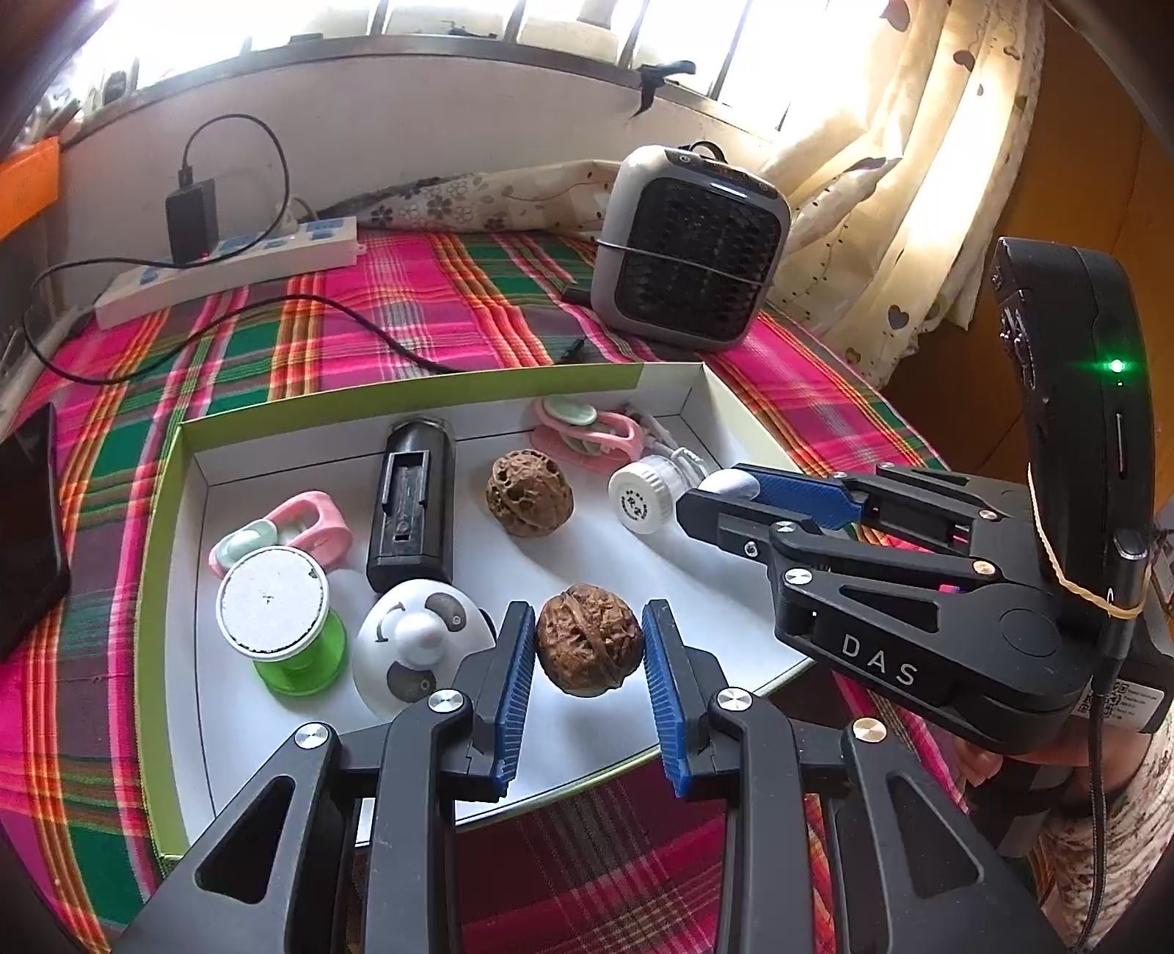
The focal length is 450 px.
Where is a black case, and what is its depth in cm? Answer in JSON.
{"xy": [410, 507], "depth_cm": 13.7}
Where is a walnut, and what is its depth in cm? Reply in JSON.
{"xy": [587, 636], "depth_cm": 10.7}
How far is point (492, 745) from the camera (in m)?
0.070
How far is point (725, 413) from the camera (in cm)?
21.0
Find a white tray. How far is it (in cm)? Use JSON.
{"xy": [197, 474], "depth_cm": 12.8}
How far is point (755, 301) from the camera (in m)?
0.267
